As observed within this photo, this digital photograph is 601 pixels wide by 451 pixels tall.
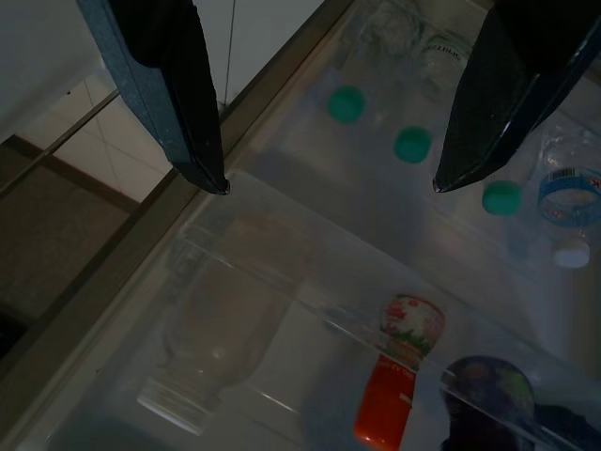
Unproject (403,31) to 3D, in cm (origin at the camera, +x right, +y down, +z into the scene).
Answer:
(10.3, -20.3, 37.6)

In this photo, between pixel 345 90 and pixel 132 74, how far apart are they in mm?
318

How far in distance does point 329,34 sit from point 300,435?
349 millimetres

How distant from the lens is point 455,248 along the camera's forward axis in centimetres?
37.2

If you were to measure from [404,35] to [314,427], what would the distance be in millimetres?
373

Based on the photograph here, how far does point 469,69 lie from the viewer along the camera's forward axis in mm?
90

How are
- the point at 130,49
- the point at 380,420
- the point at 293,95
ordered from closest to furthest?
the point at 130,49, the point at 380,420, the point at 293,95

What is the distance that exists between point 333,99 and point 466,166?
0.28 metres

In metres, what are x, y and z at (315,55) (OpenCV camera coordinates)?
(0.013, -0.159, 0.337)

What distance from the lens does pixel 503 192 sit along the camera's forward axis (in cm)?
35.0

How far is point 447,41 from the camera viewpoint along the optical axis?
37.1 cm

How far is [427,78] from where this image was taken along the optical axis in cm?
37.6

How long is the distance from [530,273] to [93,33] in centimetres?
42.5

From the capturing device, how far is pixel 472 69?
0.288 feet

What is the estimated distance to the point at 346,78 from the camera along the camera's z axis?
369mm

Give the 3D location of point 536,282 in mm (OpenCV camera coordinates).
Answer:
(241, 52, 379)

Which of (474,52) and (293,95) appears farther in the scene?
(293,95)

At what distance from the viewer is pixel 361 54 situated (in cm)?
37.5

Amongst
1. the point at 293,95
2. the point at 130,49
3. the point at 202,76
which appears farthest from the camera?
the point at 293,95

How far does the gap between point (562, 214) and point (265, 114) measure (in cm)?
33.4

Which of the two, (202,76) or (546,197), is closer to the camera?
(202,76)

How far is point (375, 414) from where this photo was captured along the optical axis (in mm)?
228
